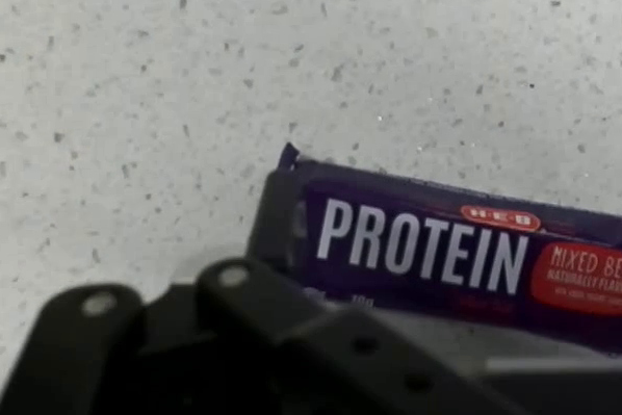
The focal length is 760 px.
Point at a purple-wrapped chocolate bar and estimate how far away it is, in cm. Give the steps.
Location: (601, 281)
Opposite edges: (489, 322), (511, 198)
Size in the image = sqrt((511 - 489)**2 + (322 - 198)**2) = 126 px
True size ~ 3.5 cm
Distance from the camera = focal length * true size / size in the image = 760 * 3.5 / 126 = 21.1 cm
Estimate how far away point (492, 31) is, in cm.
21.5
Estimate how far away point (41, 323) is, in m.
0.10
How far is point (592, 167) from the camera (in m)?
0.22
